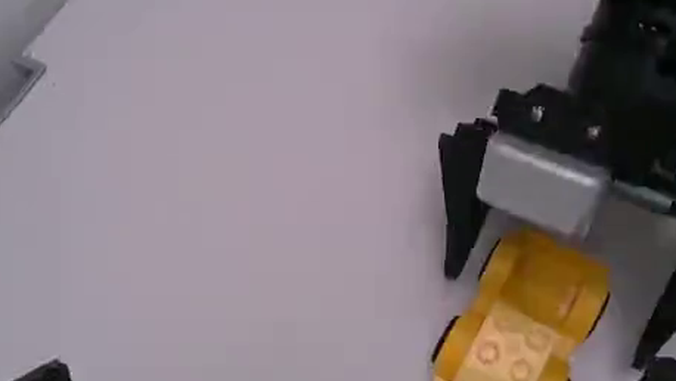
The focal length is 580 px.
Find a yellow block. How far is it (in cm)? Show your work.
Pixel: (502, 353)
Edges: (471, 304), (568, 357)
Apparent size = sqrt((568 - 471)**2 + (357 - 304)**2) = 111 px
Physical size ~ 4.9 cm
Distance from the camera = focal length * physical size / apparent size = 580 * 4.9 / 111 = 25.6 cm
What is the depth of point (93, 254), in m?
0.350
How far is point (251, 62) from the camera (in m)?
0.400
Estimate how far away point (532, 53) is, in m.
0.370
